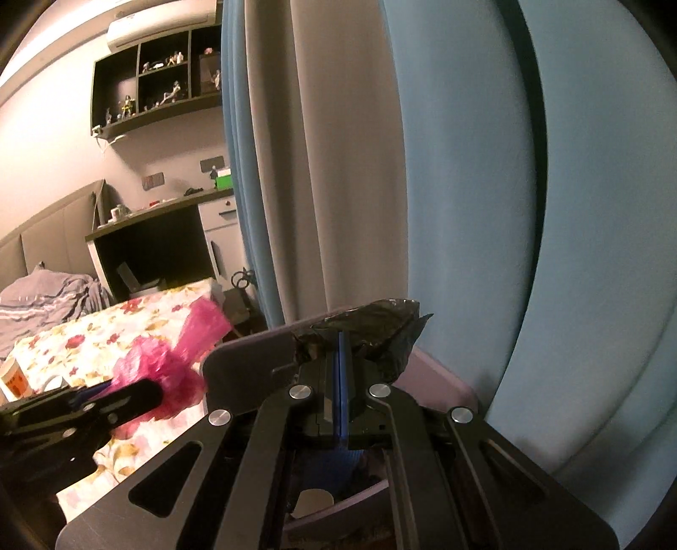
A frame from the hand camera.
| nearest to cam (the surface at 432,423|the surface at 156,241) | the surface at 432,423 |
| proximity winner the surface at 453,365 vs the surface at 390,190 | the surface at 453,365 |
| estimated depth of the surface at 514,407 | 14 centimetres |
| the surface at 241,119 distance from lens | 40 centimetres |
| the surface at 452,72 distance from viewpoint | 12 centimetres |
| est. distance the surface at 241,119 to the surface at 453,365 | 51 centimetres |
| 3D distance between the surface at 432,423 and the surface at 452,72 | 20 centimetres |
